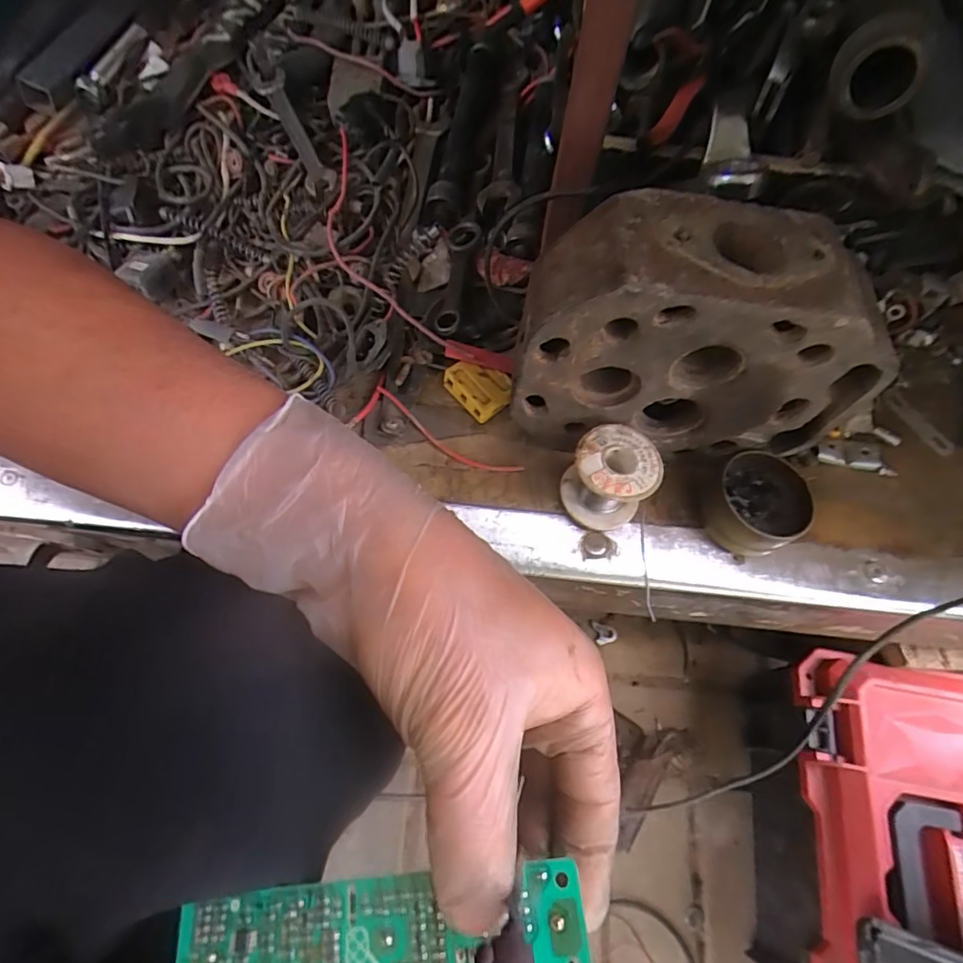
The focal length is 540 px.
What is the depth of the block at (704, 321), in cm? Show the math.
Endpoints: (516, 350), (896, 352)
Actual size: about 24.1 cm
Size in the image = sqrt((896 - 516)^2 + (352 - 350)^2) = 380 px
Distance = focal length * actual size / size in the image = 540 * 24.1 / 380 = 34.2 cm
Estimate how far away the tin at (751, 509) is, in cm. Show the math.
Endpoints: (701, 505), (814, 505)
Actual size: about 7.7 cm
Size in the image = 814 - 701 = 113 px
Distance = focal length * actual size / size in the image = 540 * 7.7 / 113 = 36.8 cm
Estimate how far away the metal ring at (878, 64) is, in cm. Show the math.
Endpoints: (879, 13), (879, 119)
Actual size: about 6.2 cm
Size in the image = 119 - 13 = 106 px
Distance = focal length * actual size / size in the image = 540 * 6.2 / 106 = 31.6 cm
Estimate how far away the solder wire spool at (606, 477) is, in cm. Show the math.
Endpoints: (610, 424), (610, 531)
Actual size: about 7.2 cm
Size in the image = 531 - 424 = 107 px
Distance = focal length * actual size / size in the image = 540 * 7.2 / 107 = 36.3 cm
